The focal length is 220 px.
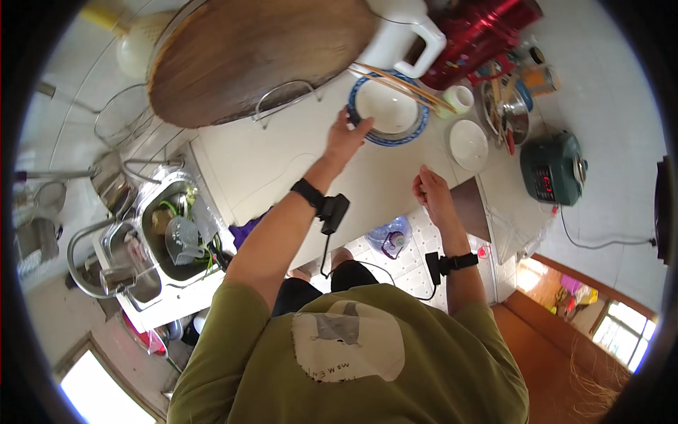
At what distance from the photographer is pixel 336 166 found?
37.4 cm

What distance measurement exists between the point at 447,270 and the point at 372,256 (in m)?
1.03

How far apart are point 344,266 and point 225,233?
1.379 ft

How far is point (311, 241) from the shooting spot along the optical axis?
53.4 centimetres

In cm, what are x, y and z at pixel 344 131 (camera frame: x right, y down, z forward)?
(0.2, -15.1, 38.5)

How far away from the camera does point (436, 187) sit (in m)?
0.42

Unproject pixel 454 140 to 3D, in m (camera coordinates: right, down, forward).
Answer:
(0.290, -0.188, 0.491)

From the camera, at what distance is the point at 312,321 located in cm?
25.8

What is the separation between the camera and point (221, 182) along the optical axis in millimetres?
519

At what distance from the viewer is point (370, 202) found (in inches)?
21.80

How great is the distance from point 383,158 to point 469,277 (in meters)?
0.35

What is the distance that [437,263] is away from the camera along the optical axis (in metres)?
0.41

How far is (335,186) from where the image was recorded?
52.9 cm

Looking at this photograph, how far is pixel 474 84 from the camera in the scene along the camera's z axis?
0.41 meters

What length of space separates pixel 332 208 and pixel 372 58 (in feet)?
1.13

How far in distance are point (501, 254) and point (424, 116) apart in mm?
560

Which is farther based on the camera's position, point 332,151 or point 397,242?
point 397,242

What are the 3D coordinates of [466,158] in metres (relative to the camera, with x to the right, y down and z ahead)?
(0.340, -0.148, 0.517)

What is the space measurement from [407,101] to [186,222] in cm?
74.8
